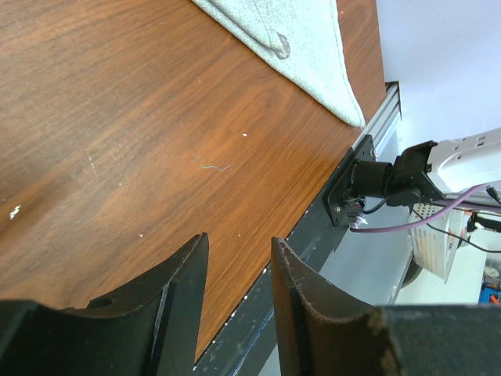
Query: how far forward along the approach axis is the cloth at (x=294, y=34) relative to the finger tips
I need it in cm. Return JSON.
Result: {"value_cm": 31.4}
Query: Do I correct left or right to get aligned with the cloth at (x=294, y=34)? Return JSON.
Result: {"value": "right"}
